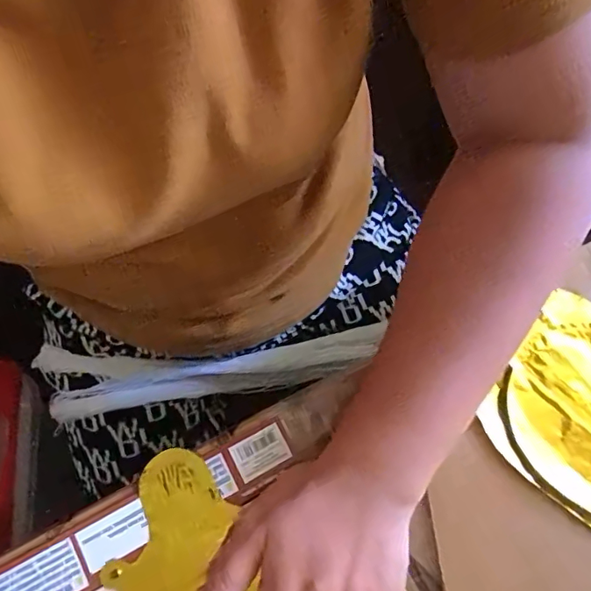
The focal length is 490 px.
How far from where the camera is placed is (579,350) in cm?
30.8

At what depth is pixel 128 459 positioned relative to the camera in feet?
1.637

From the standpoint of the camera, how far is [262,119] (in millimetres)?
213

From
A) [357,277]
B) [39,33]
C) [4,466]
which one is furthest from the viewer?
[4,466]

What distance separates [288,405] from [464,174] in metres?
0.168

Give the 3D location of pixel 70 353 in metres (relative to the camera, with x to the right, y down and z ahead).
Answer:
(-0.222, 0.058, 0.488)

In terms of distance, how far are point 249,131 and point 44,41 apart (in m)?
0.082

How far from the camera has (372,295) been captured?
0.519m

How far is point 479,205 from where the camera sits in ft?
0.806

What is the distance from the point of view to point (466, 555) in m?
0.281

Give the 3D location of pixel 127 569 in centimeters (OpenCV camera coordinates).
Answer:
(-9.3, 15.1, 27.3)

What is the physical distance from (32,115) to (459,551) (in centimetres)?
30.4

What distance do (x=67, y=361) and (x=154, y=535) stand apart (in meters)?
0.266

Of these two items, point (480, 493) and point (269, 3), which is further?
point (480, 493)

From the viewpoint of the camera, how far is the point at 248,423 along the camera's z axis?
30.1 centimetres

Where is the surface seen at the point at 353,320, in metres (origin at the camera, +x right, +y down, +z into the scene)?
(0.062, 0.027, 0.528)

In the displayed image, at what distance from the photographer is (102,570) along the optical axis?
0.894ft

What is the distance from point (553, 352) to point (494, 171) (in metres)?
0.135

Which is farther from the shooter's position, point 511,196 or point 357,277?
point 357,277

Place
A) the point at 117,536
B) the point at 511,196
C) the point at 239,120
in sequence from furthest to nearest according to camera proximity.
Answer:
1. the point at 117,536
2. the point at 511,196
3. the point at 239,120

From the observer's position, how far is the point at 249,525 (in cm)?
26.2

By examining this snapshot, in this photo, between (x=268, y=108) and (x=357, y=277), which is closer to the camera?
(x=268, y=108)

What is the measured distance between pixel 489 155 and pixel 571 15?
0.064 metres
